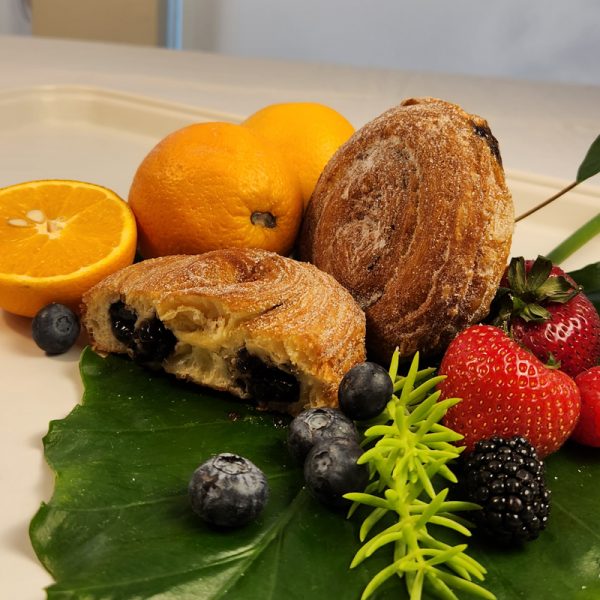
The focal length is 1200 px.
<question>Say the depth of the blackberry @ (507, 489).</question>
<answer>12.4 in</answer>
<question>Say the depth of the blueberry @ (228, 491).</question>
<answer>12.3 in</answer>
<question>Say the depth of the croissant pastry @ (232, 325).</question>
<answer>14.4 in</answer>
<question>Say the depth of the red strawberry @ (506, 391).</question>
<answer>13.3 in</answer>
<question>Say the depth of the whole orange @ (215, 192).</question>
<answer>16.3 in</answer>
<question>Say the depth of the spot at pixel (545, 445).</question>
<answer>13.5 in</answer>
